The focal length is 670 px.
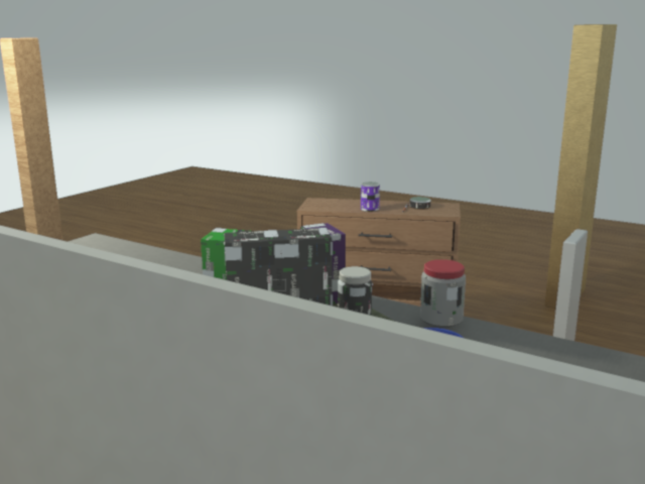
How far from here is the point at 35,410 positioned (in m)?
0.866

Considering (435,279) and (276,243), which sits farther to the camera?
(435,279)

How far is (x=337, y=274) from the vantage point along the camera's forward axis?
53.37 inches

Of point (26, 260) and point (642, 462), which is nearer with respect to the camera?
point (642, 462)

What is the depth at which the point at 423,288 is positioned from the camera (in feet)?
4.170

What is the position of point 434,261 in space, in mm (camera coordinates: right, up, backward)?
(214, -38, -1292)

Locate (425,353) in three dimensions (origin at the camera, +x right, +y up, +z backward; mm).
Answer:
(80, -87, -525)

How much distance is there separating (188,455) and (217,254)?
504 mm

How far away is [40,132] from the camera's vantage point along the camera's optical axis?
2.532 m

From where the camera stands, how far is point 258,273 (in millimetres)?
1086

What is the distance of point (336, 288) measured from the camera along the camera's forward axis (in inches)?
53.69

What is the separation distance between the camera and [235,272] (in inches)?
42.51

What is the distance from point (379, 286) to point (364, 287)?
165.7 cm

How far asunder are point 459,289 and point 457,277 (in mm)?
24

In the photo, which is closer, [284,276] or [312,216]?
[284,276]

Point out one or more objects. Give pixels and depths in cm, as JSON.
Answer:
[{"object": "jar", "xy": [355, 290], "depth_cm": 119.5}]

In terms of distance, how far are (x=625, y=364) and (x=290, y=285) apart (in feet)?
1.867

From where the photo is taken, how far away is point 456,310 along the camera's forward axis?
4.130 feet
